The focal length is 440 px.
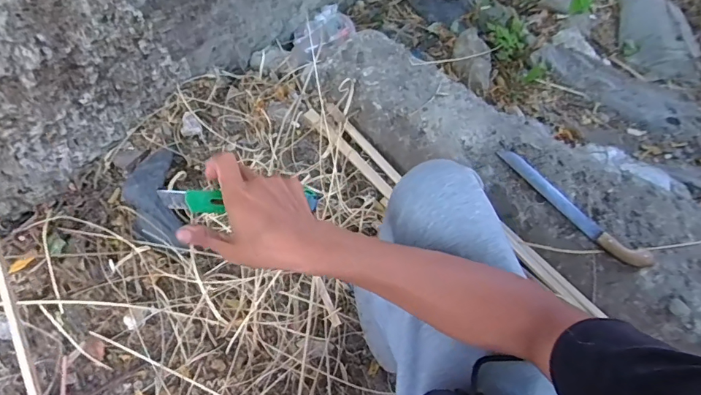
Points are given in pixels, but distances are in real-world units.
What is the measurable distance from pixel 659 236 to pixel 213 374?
85.9 cm

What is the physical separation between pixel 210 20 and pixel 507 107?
769 mm

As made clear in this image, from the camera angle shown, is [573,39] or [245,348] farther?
[573,39]

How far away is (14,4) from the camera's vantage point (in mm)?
582

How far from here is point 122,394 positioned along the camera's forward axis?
78.8cm

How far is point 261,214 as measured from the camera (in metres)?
0.430

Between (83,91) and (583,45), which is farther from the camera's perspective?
(583,45)

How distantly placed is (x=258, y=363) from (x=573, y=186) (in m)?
0.684

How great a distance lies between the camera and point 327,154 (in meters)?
0.904

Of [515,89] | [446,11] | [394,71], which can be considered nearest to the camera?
[394,71]

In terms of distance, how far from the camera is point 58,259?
77.7 cm

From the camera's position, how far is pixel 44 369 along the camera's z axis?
0.758 m

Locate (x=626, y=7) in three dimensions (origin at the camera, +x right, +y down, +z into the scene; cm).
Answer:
(96.9, -66.6, 155.6)

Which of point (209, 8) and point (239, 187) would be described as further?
point (209, 8)

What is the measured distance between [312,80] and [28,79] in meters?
0.513

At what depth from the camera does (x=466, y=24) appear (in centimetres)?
134.4

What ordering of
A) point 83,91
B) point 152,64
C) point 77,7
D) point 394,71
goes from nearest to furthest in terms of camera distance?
point 77,7, point 83,91, point 152,64, point 394,71

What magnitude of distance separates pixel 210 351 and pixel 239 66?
62.2cm

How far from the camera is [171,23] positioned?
2.672 ft

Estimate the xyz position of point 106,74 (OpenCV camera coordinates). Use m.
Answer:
(-0.419, -0.210, 0.762)

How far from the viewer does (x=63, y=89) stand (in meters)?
0.716

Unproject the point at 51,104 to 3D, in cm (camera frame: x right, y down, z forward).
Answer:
(-48.2, -14.9, 71.4)

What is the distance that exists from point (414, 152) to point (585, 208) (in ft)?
1.117
